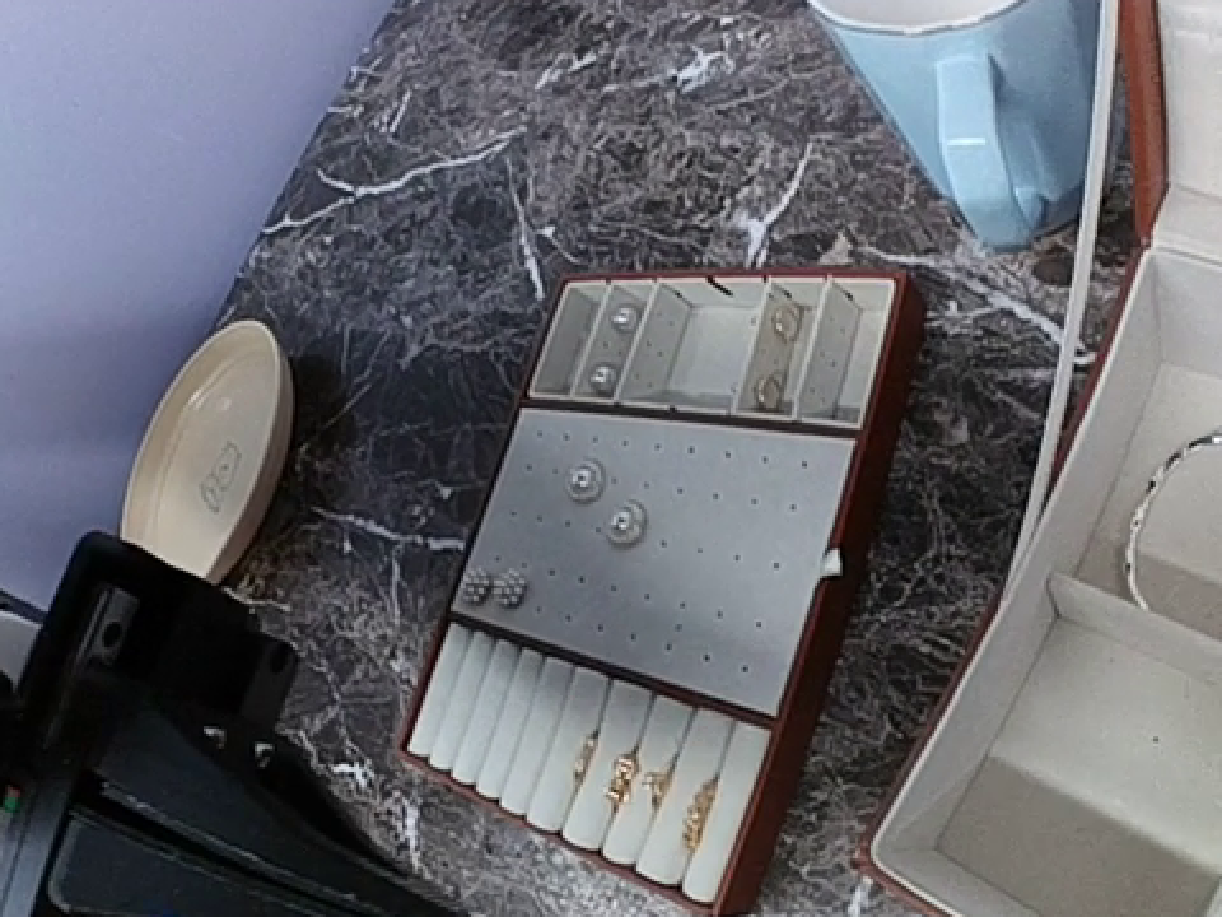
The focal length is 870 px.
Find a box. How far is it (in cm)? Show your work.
Location: (632, 658)
Edges: (571, 848), (757, 273)
Span in the image = sqrt((757 - 571)**2 + (848 - 273)**2) = 604 px
Physical span ~ 20.9 cm
Distance = focal length * physical span / span in the image = 870 * 20.9 / 604 = 30.1 cm
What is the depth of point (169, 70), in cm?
59.5
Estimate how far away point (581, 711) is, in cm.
28.8
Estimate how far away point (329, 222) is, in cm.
57.3
